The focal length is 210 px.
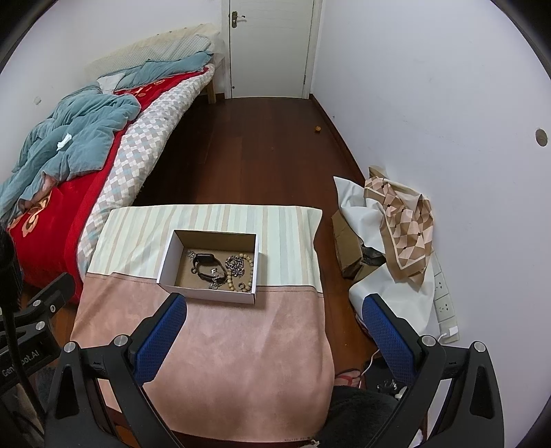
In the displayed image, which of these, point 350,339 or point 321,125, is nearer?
point 350,339

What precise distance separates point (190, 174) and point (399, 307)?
1.321 meters

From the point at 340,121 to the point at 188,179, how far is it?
3.888ft

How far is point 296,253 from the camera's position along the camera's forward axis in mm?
467

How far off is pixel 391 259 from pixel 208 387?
2.318ft

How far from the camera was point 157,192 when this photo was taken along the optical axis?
3.730 feet

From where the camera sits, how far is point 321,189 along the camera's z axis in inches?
48.10

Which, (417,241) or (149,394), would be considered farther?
(417,241)

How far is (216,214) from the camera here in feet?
1.690

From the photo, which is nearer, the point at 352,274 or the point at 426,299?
the point at 426,299

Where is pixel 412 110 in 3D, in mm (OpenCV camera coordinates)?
(581, -517, 638)

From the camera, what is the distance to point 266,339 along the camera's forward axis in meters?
0.362

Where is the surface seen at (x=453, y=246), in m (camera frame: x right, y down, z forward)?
(0.618, 0.044, 0.539)

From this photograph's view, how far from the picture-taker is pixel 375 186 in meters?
0.856

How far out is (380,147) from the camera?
0.958m

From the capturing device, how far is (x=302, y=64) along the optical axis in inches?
66.27

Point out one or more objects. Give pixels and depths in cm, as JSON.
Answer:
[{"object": "worktop", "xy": [214, 345], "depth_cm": 34.8}]

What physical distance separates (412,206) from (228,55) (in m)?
2.121
